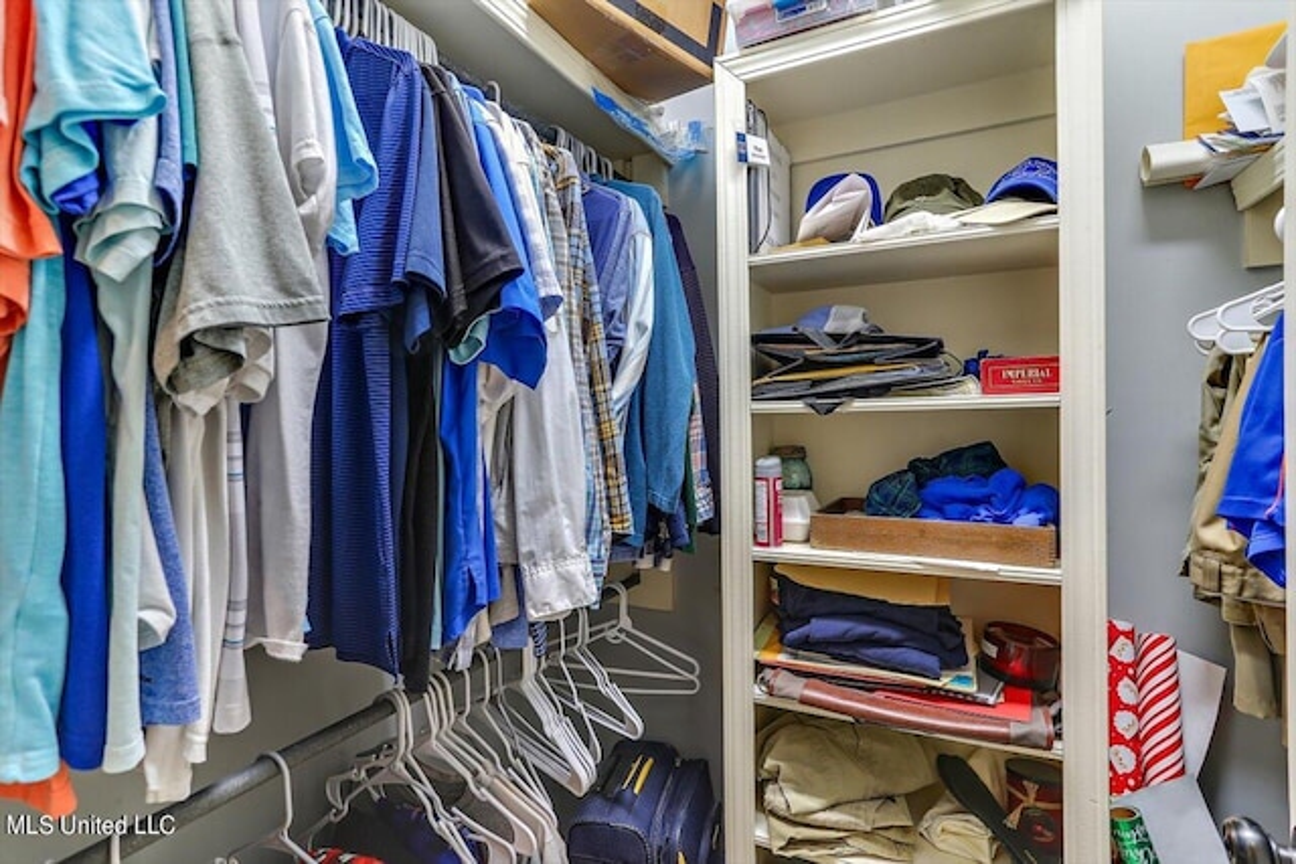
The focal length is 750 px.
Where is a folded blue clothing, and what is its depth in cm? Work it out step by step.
Pixel: (875, 636)
Endpoints: (782, 628), (966, 646)
Size in pixels = sqrt((966 - 782)^2 + (646 - 628)^2) = 185 px
Physical size ≈ 29.6 cm
Distance from the camera = focal length * physical size / size in pixels = 750 * 29.6 / 185 = 120.0 cm
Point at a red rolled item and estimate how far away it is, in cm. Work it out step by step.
Pixel: (910, 711)
Endpoints: (760, 682), (1051, 739)
Size in pixels = sqrt((1051 - 760)^2 + (739 - 682)^2) = 297 px
Physical size ≈ 45.2 cm
Distance from the camera = focal length * physical size / size in pixels = 750 * 45.2 / 297 = 114.1 cm
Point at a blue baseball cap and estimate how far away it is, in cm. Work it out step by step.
Pixel: (1017, 195)
Endpoints: (960, 221), (1056, 173)
Size in pixels = sqrt((1056 - 960)^2 + (221 - 173)^2) = 107 px
Physical size ≈ 15.8 cm
Distance from the camera = focal length * physical size / size in pixels = 750 * 15.8 / 107 = 110.7 cm
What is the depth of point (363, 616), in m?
0.793
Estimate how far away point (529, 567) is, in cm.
91.4
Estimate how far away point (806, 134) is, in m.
1.450
